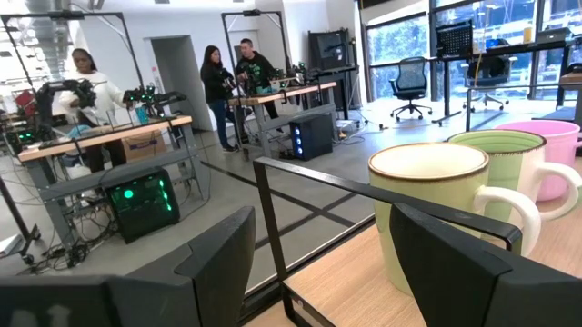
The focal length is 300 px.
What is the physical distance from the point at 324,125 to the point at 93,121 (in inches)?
92.80

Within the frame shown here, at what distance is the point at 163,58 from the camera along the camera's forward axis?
16.147 feet

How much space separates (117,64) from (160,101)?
1.838 m

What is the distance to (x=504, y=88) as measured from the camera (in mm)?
3817

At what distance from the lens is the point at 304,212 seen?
231.2 cm

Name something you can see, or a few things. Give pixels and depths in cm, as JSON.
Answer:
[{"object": "white mug", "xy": [427, 186], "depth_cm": 21.6}]

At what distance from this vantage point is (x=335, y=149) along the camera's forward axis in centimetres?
378.5

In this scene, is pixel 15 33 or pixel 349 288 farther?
pixel 15 33

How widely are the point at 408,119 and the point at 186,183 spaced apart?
334.9cm

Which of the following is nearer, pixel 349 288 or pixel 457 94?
pixel 349 288

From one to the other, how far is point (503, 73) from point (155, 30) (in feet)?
16.198

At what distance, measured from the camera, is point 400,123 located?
4.392 metres

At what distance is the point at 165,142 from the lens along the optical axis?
2955 mm

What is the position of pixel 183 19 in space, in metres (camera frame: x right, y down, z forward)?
(-1.767, -2.344, 4.660)

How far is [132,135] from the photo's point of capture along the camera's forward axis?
2.341 m

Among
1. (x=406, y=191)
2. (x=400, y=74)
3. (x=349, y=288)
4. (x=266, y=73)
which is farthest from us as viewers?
(x=400, y=74)

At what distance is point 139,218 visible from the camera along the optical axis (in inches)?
93.33

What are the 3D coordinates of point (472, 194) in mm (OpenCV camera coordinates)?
(132, 21, 216)
